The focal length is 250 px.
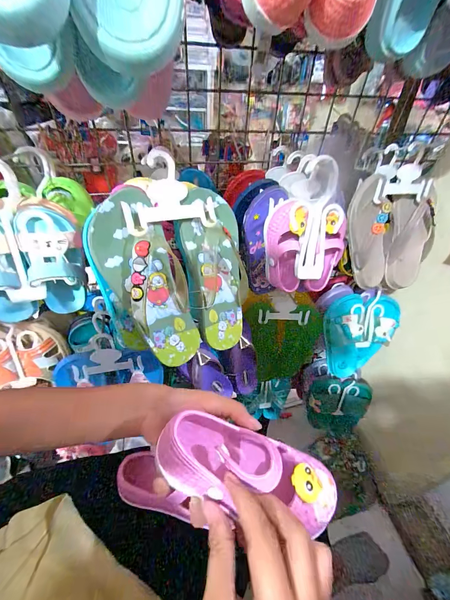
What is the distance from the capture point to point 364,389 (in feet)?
2.41

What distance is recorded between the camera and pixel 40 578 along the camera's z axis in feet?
0.79

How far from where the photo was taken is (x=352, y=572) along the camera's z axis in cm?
57.4

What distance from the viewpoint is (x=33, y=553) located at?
259mm

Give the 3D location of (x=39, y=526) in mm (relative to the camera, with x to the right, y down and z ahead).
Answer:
(-201, 245, 275)

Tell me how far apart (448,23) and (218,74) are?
1.054ft

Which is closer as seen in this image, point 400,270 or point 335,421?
point 400,270

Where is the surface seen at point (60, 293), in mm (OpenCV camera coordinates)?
(-224, -8, 346)

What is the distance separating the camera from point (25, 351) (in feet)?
1.56

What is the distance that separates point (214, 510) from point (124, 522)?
0.23m

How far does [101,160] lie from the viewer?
1.439 ft

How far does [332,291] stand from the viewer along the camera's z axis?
62.5cm

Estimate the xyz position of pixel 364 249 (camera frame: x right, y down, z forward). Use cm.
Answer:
(25.2, -9.2, 46.0)

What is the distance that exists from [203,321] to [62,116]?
35.3cm

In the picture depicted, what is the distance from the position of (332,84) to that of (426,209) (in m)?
0.26

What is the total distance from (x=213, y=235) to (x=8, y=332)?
44.1cm

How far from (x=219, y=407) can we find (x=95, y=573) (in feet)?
0.70

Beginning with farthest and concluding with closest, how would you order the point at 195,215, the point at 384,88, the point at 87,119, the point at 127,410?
the point at 384,88, the point at 87,119, the point at 195,215, the point at 127,410

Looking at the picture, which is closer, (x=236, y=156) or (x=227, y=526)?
(x=227, y=526)

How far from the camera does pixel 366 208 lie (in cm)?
42.8

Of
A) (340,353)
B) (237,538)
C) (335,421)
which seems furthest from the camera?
(335,421)

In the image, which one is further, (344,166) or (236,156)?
(344,166)

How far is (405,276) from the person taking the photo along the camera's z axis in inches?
19.49
